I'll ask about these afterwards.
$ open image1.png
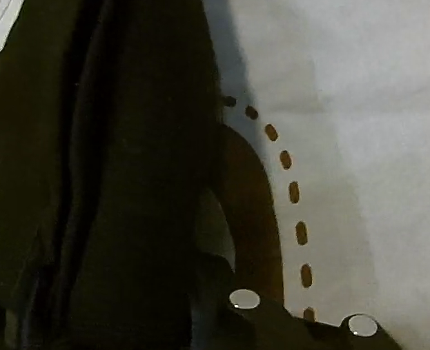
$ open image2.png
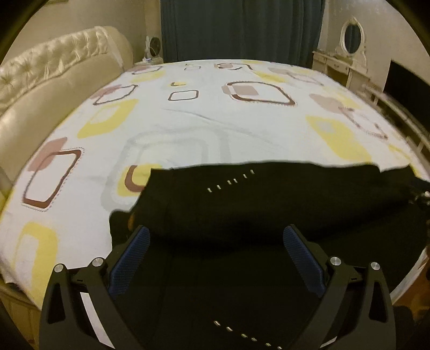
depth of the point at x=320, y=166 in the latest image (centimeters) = 26
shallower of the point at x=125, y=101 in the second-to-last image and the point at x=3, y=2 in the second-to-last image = point at x=125, y=101 in the second-to-last image
